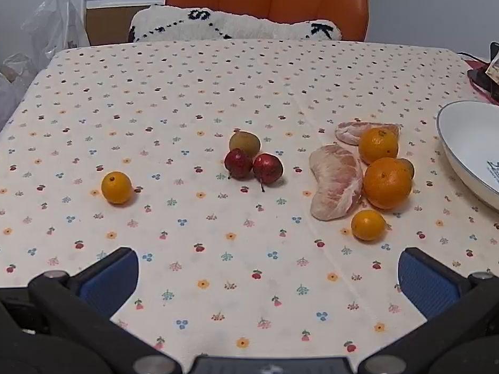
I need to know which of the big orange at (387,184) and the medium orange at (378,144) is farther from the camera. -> The medium orange sits farther back.
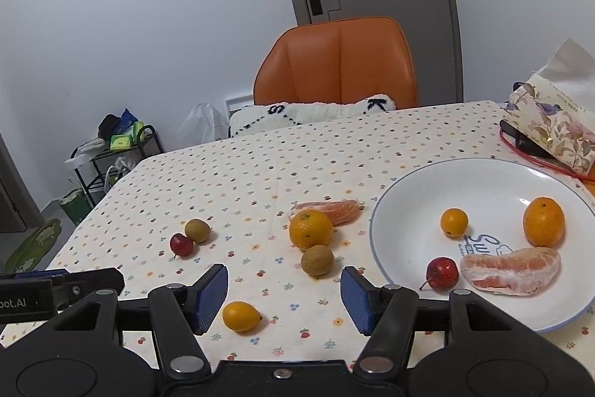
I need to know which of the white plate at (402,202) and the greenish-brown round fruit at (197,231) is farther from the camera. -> The greenish-brown round fruit sits farther back.
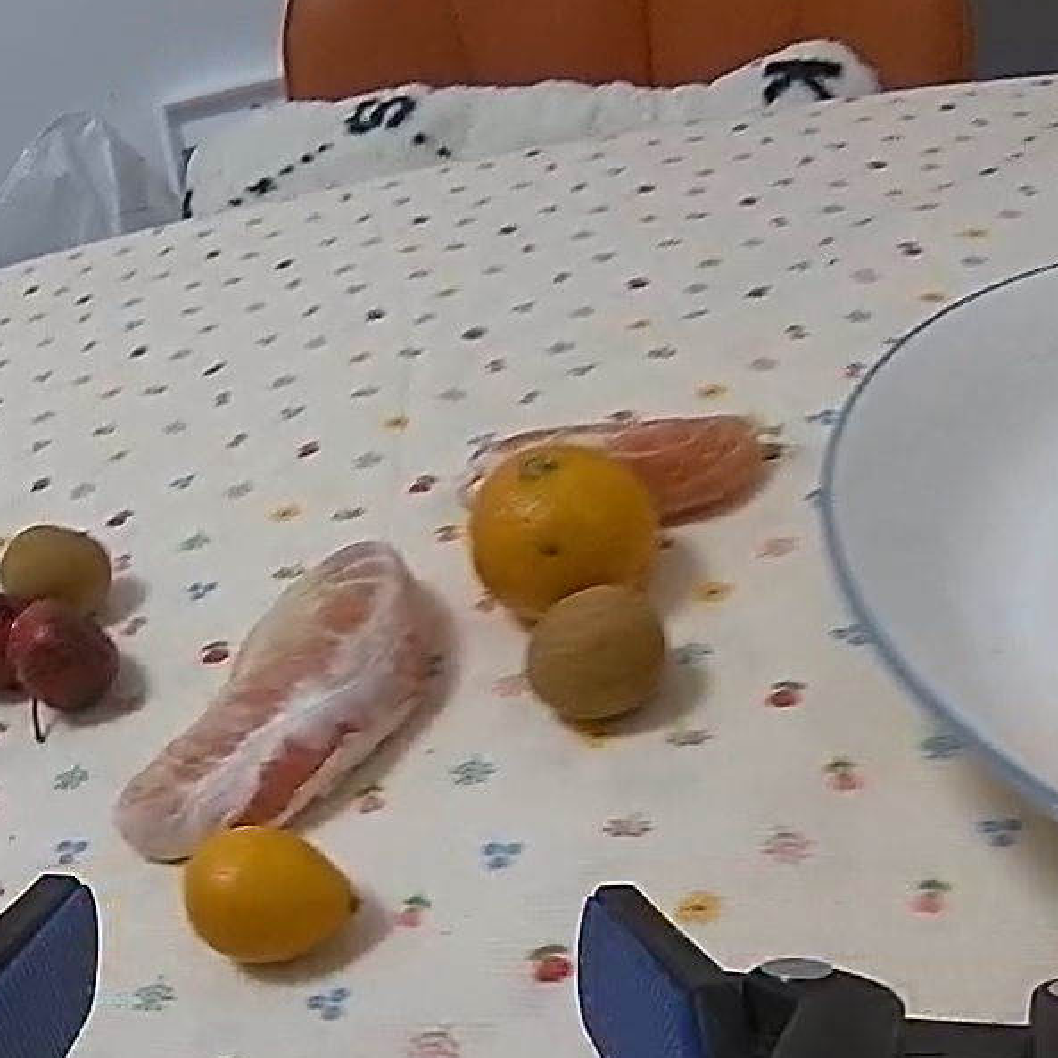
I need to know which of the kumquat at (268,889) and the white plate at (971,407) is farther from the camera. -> The white plate sits farther back.
